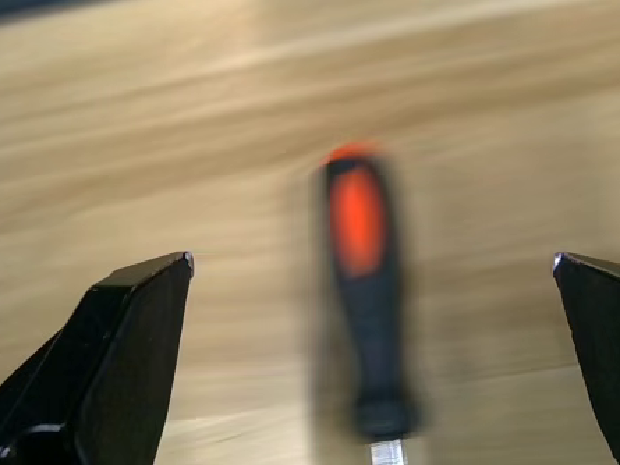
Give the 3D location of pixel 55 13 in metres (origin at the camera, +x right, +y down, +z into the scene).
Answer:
(-0.126, -0.108, 0.276)

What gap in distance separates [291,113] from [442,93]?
2.32 inches

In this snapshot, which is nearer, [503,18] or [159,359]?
[159,359]

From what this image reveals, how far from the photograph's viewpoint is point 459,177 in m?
0.19

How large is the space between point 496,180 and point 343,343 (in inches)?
3.00

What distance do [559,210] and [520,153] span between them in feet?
0.08

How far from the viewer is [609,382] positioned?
84 millimetres

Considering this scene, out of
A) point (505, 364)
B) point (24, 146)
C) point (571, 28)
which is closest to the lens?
point (505, 364)

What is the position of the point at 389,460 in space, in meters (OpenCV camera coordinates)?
(0.023, 0.066, 0.155)

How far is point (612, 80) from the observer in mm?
195

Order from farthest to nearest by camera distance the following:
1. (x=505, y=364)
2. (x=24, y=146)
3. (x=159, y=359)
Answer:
(x=24, y=146) > (x=505, y=364) > (x=159, y=359)

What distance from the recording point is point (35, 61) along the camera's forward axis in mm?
271

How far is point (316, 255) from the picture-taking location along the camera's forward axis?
0.616 ft

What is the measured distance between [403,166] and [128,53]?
0.15 meters

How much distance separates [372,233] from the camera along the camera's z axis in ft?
0.58

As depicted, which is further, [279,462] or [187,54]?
[187,54]

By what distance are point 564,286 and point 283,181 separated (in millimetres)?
122

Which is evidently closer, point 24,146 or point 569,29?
point 569,29

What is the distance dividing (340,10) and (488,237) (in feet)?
0.41

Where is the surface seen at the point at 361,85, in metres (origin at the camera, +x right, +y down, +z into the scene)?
(0.021, -0.058, 0.219)

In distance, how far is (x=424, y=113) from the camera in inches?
8.09

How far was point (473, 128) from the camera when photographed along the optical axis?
198mm

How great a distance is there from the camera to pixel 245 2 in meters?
0.26
